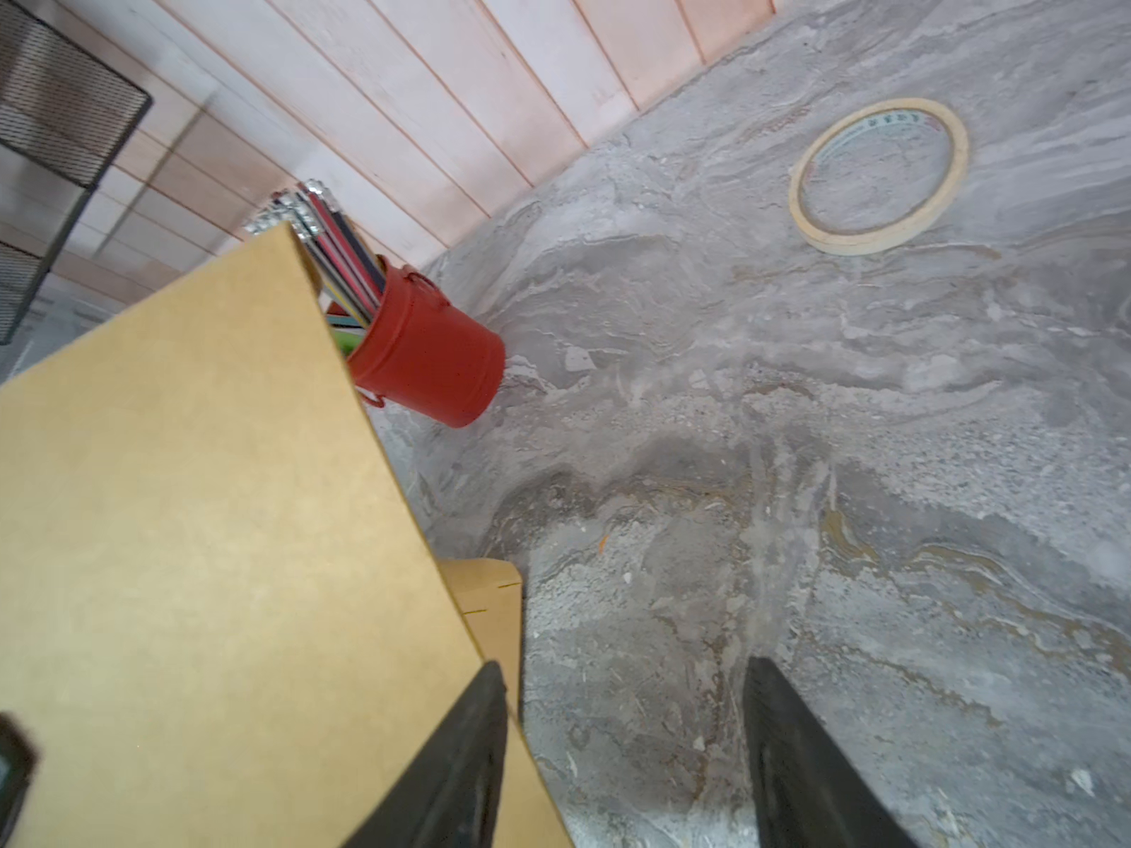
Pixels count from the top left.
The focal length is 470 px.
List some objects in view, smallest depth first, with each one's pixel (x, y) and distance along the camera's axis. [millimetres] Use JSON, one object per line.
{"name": "beige tape roll", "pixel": [920, 218], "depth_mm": 256}
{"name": "red metal bucket", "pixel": [419, 352], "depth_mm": 363}

